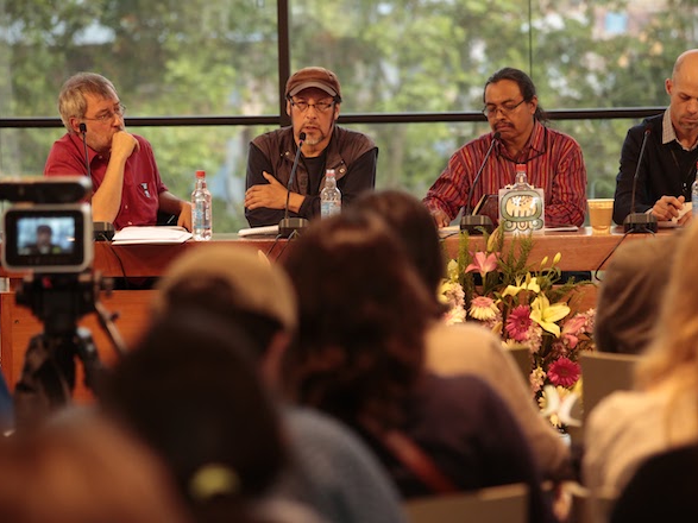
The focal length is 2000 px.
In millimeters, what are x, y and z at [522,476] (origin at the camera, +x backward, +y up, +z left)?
(-2939, -315, -255)

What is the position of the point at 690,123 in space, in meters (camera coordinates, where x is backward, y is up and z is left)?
(-8.20, 0.57, -1.40)

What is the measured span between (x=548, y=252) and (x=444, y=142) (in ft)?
12.2

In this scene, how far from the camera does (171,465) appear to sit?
5.22 feet

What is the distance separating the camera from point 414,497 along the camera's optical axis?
2.81 metres

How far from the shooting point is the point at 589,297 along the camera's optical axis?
6.51 m

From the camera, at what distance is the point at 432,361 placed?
3.34 m

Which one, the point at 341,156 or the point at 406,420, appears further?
the point at 341,156

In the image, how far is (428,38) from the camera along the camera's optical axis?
10.4 metres

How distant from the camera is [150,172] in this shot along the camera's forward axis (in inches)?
328

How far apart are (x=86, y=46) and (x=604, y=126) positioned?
2.72 m

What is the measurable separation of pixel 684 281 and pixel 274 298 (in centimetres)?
63

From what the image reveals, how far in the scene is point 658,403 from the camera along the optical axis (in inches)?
112

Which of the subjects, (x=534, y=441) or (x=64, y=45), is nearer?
(x=534, y=441)

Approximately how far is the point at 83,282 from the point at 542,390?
7.98 ft

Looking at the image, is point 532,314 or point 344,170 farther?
point 344,170

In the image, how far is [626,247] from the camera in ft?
14.6

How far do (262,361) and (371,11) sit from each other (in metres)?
7.98

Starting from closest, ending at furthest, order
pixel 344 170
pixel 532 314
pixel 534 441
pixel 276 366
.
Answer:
pixel 276 366, pixel 534 441, pixel 532 314, pixel 344 170

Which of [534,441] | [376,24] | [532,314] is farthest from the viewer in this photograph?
[376,24]

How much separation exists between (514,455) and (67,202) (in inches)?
60.2

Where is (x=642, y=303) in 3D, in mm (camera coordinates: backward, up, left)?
(-4352, -92, -638)

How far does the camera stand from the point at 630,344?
4411mm
